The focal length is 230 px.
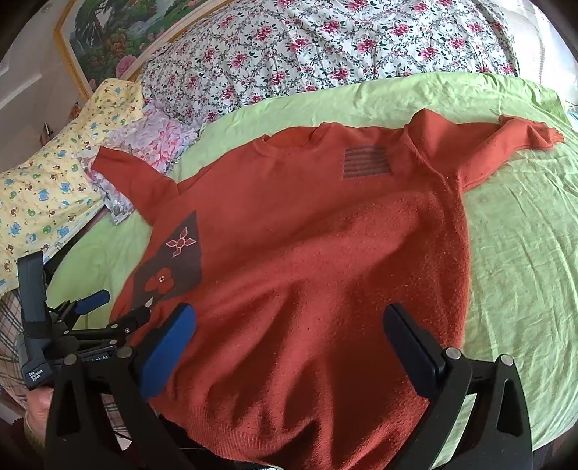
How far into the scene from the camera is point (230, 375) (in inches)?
6.43

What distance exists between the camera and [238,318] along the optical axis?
7.72 inches

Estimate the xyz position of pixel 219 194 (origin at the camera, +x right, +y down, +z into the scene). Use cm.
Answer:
(-11.5, -6.7, 36.0)

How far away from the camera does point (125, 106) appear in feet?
1.886

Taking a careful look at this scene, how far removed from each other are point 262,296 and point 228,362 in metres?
0.070

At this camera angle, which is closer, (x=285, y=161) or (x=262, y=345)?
(x=262, y=345)

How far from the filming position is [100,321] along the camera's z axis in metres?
0.319

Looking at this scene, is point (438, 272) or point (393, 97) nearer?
point (438, 272)

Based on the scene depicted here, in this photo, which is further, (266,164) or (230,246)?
(266,164)

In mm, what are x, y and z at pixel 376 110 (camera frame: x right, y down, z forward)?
(186, -267, 408)

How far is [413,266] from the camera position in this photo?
0.575ft

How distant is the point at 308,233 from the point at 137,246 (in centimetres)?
37.9

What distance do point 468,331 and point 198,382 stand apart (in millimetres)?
222

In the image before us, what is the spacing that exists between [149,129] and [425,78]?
80.4 cm

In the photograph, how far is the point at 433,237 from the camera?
0.600 ft

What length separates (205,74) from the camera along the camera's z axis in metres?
0.524

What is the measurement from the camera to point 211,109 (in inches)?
24.54
